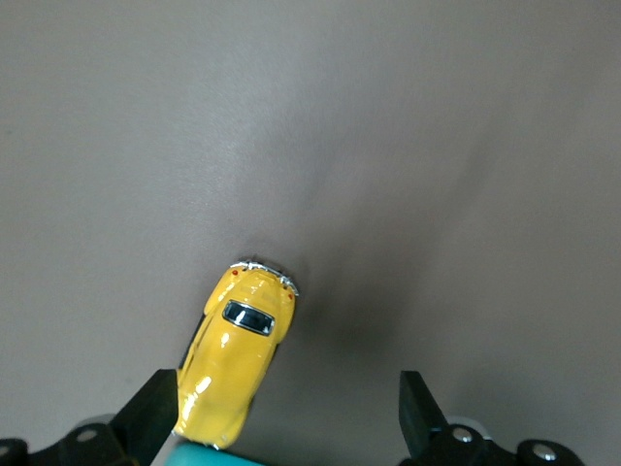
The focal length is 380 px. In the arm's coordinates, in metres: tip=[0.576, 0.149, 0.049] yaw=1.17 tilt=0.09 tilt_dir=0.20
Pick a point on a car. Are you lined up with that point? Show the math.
Car: pixel (236, 351)
Going straight down, the gripper lands at: (290, 327)
Gap right in the picture: about -0.026 m
Gap up in the picture: about 0.003 m
Picture right, in the arm's axes = (cos(yaw), sin(yaw)) = (cos(1.17), sin(1.17)) = (0.390, 0.921)
Picture up, in the arm's axes = (-sin(yaw), cos(yaw)) = (-0.921, 0.390)
Move = gap right * picture right + gap up * picture up = -0.026 * (0.390, 0.921) + 0.003 * (-0.921, 0.390) = (-0.013, -0.023) m
Target = tip + move = (0.576, 0.149) + (-0.013, -0.023) = (0.563, 0.126) m
Distance to move = sqrt((-0.013)^2 + (-0.023)^2) = 0.026 m
Lined up (within 0.02 m)? 0.026 >= 0.02, so no
